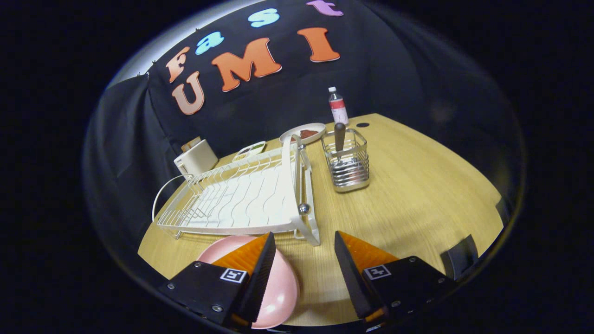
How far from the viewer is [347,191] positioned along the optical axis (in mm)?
262

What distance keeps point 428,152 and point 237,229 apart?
41.3 cm

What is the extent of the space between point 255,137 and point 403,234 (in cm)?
80.1

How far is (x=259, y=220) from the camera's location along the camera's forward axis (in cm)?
26.5

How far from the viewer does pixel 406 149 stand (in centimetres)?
30.2

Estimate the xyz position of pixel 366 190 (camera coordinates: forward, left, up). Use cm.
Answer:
(24.6, -11.4, -3.5)

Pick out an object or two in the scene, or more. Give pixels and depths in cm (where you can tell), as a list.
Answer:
- dark-handled spoon (339,137): 16.1 cm
- wire basket (350,164)
- pink plate (278,290)
- bottle (338,106): 50.4 cm
- white toaster-like box (197,158): 55.8 cm
- wooden table (417,194): 19.2 cm

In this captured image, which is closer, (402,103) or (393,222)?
(393,222)

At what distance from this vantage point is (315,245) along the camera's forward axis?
18.6cm

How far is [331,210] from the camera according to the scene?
0.778ft

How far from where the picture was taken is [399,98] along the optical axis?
59.1 cm

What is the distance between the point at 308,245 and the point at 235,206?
21.2cm

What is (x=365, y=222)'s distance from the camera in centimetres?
19.3

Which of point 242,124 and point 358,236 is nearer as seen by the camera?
point 358,236

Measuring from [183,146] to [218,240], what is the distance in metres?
0.594

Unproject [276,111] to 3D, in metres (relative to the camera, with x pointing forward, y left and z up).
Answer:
(0.689, 0.121, 0.351)

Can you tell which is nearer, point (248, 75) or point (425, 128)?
point (248, 75)

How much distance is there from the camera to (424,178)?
0.690ft
